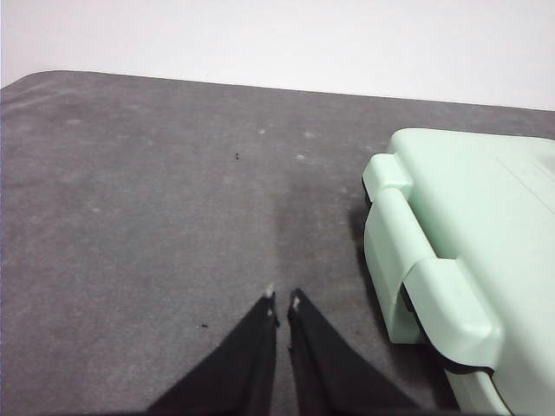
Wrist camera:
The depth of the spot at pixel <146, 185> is 38.5 centimeters.
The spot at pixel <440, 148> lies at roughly 30.6 centimeters from the camera.
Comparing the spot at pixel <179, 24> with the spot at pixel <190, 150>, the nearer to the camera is the spot at pixel <190, 150>.
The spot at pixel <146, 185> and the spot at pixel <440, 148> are 26.8 centimeters apart.
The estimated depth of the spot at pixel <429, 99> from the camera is 71.7 centimeters.
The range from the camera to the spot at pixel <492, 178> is 26.9 centimeters.
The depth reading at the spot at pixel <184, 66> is 66.1 centimeters.
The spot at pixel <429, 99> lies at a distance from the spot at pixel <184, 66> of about 43.6 centimeters.
